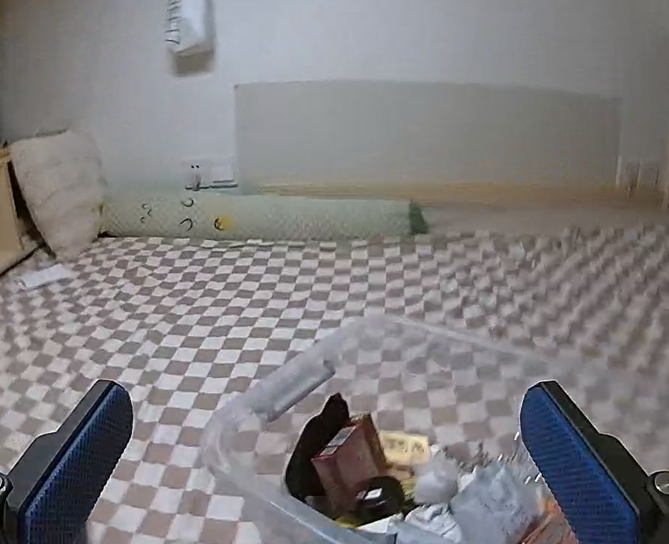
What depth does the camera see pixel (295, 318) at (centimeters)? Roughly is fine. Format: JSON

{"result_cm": 86}

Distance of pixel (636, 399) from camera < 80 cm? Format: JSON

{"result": true}

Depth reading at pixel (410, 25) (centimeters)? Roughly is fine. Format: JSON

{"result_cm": 111}

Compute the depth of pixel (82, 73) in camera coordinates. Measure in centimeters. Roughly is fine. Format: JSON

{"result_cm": 118}

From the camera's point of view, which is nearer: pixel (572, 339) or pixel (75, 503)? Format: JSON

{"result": "pixel (75, 503)"}

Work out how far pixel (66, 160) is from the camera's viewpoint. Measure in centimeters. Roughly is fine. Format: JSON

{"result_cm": 109}

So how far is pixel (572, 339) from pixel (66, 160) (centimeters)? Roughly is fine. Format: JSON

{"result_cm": 128}

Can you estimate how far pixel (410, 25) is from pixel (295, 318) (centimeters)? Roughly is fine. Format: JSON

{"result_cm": 84}

